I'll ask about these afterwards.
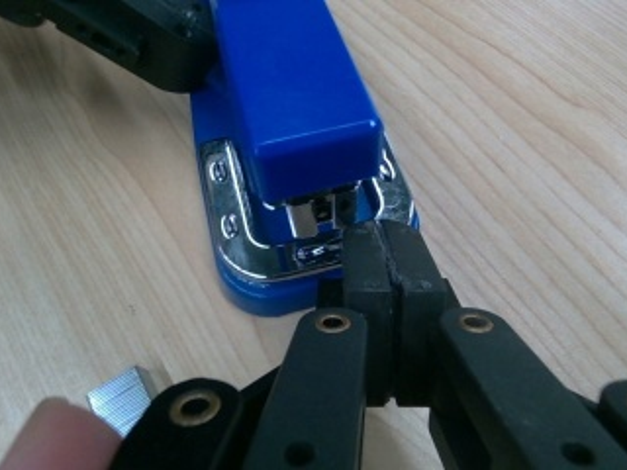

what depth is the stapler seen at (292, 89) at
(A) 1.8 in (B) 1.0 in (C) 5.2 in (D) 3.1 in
(D) 3.1 in
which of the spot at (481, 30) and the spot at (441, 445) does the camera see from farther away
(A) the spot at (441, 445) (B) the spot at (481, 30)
(B) the spot at (481, 30)
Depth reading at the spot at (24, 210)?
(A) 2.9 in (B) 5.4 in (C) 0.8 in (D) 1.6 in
(B) 5.4 in
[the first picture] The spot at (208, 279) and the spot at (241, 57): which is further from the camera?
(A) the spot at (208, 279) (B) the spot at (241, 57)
(A) the spot at (208, 279)
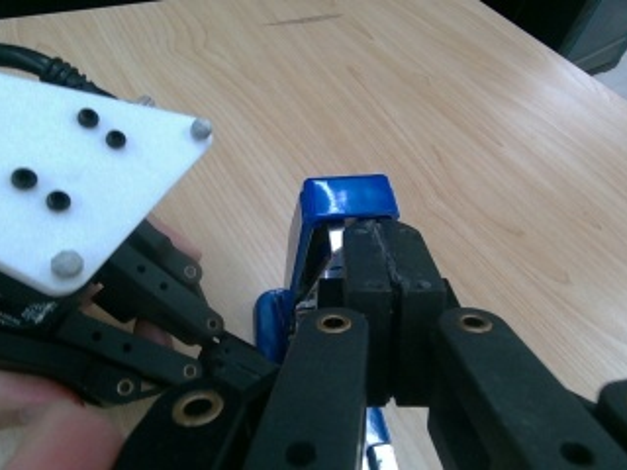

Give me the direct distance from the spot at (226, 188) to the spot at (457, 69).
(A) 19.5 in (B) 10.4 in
(B) 10.4 in
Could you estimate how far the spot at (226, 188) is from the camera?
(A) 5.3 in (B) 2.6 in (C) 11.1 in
(C) 11.1 in
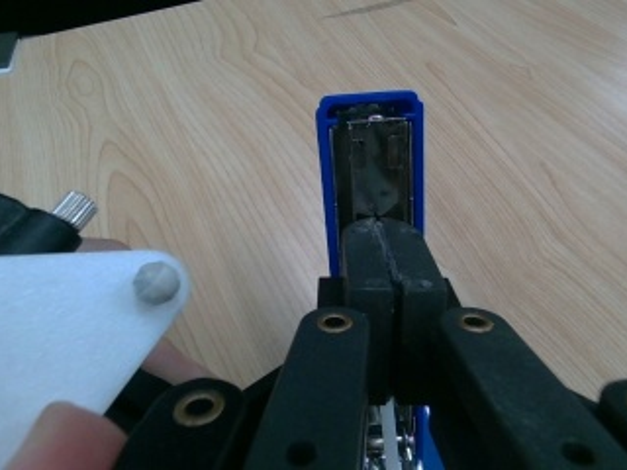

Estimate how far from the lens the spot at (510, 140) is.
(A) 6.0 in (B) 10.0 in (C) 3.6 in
(B) 10.0 in
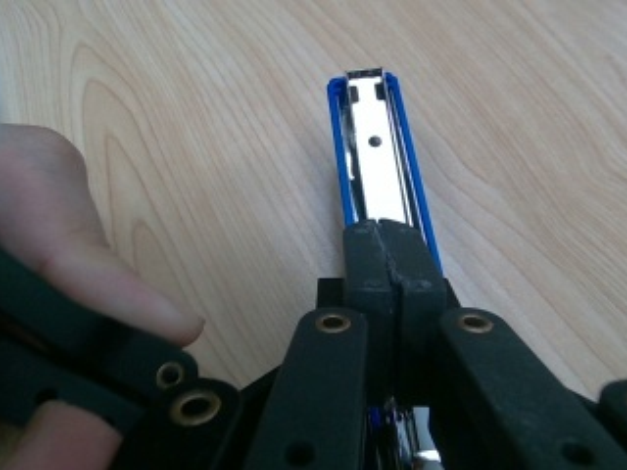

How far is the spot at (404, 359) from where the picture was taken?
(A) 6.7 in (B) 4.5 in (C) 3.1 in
(C) 3.1 in
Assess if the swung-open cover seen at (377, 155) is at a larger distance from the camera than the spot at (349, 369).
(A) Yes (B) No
(A) Yes
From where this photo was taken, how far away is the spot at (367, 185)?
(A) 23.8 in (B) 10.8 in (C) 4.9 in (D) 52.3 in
(C) 4.9 in
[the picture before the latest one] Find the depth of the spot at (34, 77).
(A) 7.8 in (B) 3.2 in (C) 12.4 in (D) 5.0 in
(C) 12.4 in
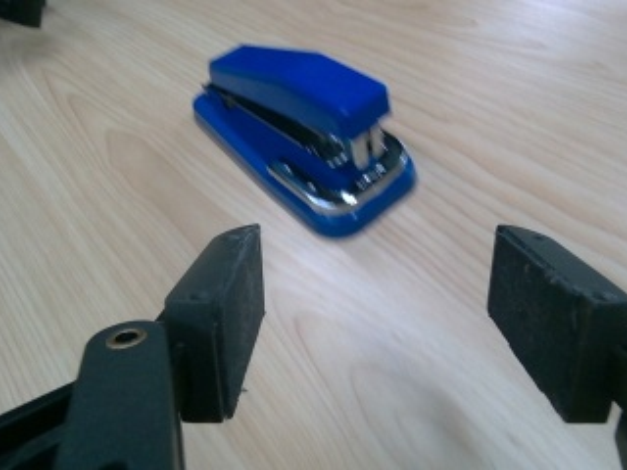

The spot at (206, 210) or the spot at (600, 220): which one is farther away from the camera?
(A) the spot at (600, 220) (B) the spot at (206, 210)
(B) the spot at (206, 210)
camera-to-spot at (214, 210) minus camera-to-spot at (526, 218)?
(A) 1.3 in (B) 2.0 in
(A) 1.3 in
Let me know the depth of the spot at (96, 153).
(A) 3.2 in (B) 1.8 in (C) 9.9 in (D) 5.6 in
(C) 9.9 in
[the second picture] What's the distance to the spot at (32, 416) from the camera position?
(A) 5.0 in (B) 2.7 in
(A) 5.0 in
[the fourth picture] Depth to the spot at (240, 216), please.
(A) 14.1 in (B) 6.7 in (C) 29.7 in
(B) 6.7 in
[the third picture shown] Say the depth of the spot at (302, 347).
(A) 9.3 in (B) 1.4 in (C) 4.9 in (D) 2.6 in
(D) 2.6 in
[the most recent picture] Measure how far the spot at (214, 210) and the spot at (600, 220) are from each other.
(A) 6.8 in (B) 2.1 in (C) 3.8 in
(A) 6.8 in
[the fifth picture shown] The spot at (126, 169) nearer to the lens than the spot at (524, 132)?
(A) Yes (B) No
(B) No
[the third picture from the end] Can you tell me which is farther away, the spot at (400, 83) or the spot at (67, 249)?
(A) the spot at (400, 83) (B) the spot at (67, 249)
(A) the spot at (400, 83)
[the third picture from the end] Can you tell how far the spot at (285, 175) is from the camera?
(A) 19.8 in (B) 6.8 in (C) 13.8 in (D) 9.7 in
(D) 9.7 in
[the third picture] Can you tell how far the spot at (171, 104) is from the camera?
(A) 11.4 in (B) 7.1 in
(A) 11.4 in
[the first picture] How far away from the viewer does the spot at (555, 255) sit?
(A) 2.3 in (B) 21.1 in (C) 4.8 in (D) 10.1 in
(C) 4.8 in
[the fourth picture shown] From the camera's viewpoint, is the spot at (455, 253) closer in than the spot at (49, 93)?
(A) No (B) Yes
(B) Yes
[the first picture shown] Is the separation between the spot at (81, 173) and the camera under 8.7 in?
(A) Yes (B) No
(A) Yes
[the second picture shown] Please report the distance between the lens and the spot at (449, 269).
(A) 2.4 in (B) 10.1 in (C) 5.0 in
(B) 10.1 in
